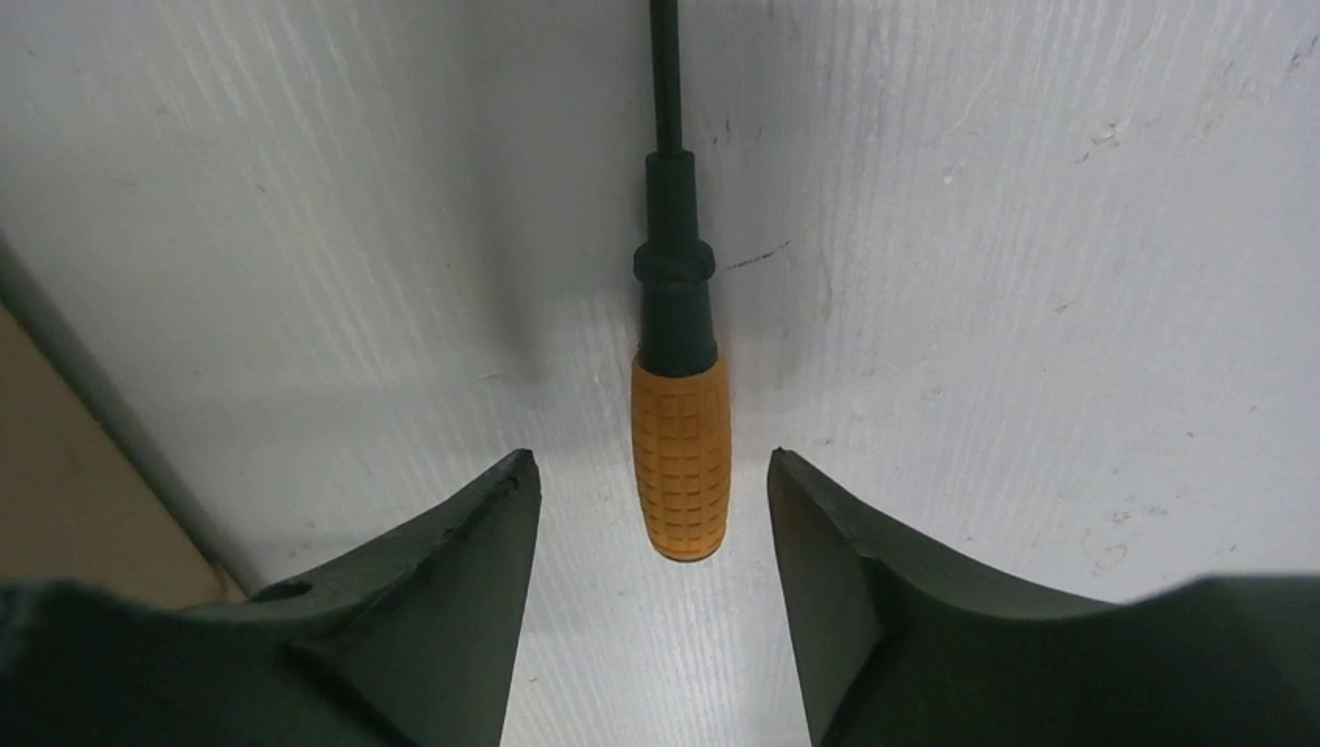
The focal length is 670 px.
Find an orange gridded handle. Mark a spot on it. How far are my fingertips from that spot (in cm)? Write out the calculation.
Where the fingertips would meet: at (655, 460), depth ≈ 14.9 cm
Orange gridded handle: at (681, 405), depth ≈ 13.7 cm
Ahead = object depth − fingertip depth = 13.7 − 14.9 = -1.2 cm
Right of the fingertips ≈ 0.5 cm
Down from the fingertips ≈ -1.3 cm
Straight-line distance = √(ahead² + right² + down²) = √((-1.2)² + 0.5² + (-1.3)²) = 1.8 cm
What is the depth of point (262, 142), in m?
0.122
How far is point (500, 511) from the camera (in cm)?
11.2
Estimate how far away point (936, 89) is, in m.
0.116
